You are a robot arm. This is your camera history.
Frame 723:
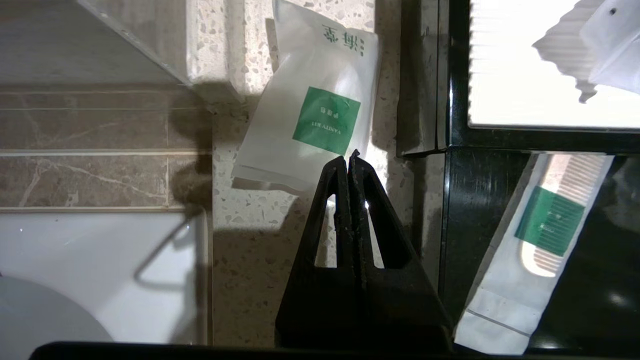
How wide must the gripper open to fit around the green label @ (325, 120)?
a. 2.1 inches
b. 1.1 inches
b
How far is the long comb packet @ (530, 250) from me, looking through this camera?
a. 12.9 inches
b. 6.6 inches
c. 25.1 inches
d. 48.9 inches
b
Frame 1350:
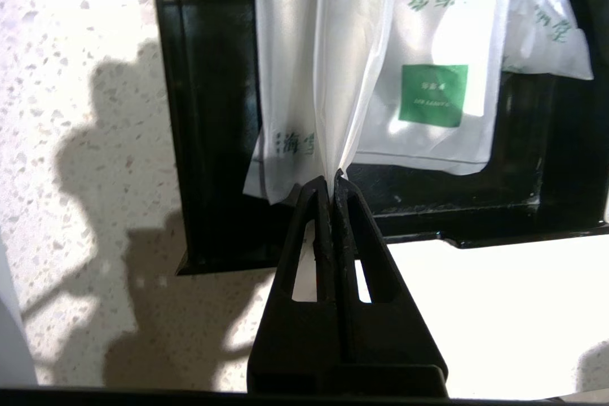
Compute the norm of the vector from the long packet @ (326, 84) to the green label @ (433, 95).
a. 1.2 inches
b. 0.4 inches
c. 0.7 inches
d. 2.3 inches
d
